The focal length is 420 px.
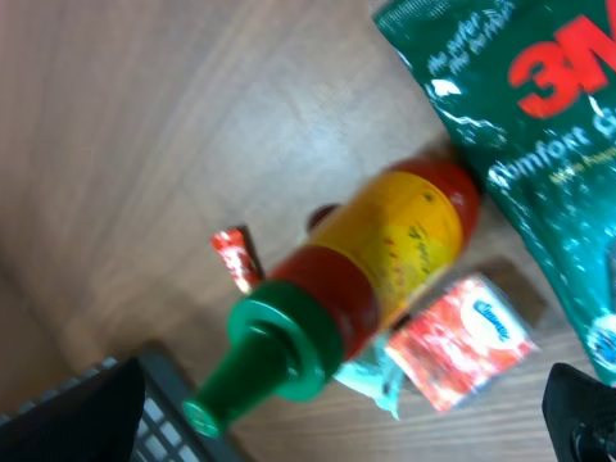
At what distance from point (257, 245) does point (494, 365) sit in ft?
0.679

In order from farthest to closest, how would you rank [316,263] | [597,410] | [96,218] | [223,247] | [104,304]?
[104,304] > [96,218] > [223,247] > [316,263] > [597,410]

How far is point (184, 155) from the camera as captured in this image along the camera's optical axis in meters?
0.370

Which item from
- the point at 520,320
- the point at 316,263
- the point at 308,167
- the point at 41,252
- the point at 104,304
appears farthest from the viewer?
the point at 41,252

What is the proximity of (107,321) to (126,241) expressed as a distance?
19.3 centimetres

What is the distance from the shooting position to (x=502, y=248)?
23.2 centimetres

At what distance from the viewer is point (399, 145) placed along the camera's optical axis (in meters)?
0.245

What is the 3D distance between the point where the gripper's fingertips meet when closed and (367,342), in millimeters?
58

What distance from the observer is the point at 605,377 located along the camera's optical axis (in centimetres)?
20.3

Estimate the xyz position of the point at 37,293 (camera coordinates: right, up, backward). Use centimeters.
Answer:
(-46.4, -10.8, -75.6)

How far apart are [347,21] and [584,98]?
0.133 metres

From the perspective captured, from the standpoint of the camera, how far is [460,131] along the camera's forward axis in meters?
0.204

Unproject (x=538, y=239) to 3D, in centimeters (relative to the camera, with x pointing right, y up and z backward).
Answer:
(11.6, -0.4, -19.9)

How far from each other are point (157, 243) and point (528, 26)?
393mm

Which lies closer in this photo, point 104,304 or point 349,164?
point 349,164

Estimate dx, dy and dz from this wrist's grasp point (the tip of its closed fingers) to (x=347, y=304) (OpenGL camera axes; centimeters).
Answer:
(0.5, 1.0, -4.3)

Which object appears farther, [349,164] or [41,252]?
[41,252]

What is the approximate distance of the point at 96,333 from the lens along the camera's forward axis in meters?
0.666

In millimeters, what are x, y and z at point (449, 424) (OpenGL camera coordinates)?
(109, -148, -310)

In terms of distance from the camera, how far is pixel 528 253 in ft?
0.734

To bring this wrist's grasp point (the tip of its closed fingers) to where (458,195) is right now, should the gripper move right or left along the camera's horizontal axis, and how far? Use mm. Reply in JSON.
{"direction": "right", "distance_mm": 65}

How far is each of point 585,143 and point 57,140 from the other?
521 mm

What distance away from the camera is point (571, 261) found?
193 mm

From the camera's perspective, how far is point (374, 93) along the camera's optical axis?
242 mm

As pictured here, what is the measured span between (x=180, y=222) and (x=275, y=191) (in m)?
0.136

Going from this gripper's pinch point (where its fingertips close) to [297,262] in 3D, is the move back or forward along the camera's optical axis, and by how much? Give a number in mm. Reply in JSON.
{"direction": "forward", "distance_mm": 53}

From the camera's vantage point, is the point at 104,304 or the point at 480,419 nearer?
the point at 480,419
